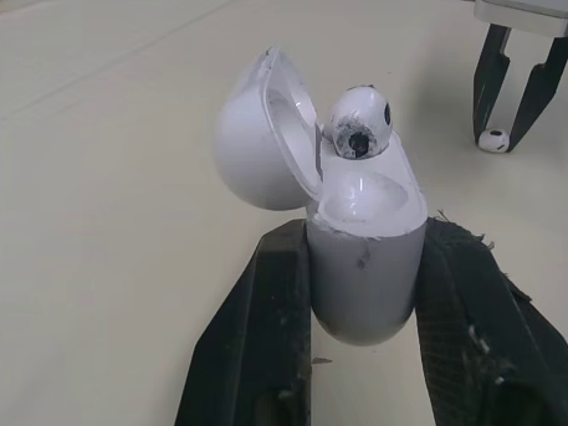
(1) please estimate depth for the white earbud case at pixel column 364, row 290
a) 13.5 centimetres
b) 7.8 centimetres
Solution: b)
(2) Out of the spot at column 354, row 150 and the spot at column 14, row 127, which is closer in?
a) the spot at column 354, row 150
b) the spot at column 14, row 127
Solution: a)
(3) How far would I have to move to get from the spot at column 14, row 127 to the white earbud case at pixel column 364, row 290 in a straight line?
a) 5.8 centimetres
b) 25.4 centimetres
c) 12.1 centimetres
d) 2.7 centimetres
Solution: b)
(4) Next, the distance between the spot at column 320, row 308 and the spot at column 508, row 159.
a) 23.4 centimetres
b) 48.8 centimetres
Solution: a)
